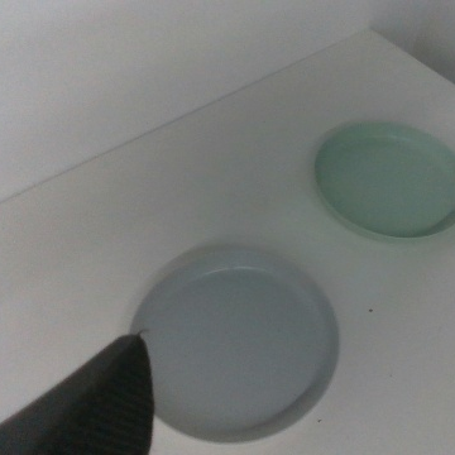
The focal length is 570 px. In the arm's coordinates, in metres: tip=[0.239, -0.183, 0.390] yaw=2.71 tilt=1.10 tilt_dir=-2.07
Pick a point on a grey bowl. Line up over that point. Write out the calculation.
Grey bowl: pixel (236, 341)
Spot straight below the gripper: below the picture
Gap right in the picture ≈ -0.028 m
Gap up in the picture ≈ 0.212 m
Picture right, in the arm's axes = (cos(yaw), sin(yaw)) = (cos(2.71), sin(2.71)) = (-0.908, 0.418)
Picture up, in the arm's axes = (-sin(yaw), cos(yaw)) = (-0.418, -0.908)
Move = gap right * picture right + gap up * picture up = -0.028 * (-0.908, 0.418) + 0.212 * (-0.418, -0.908) = (-0.063, -0.204) m
Target = tip + move = (0.239, -0.183) + (-0.063, -0.204) = (0.176, -0.387) m
Length of the move = sqrt((-0.063)^2 + (-0.204)^2) = 0.214 m
Lined up before the move (within 0.02 m)? 0.214 >= 0.02, so no
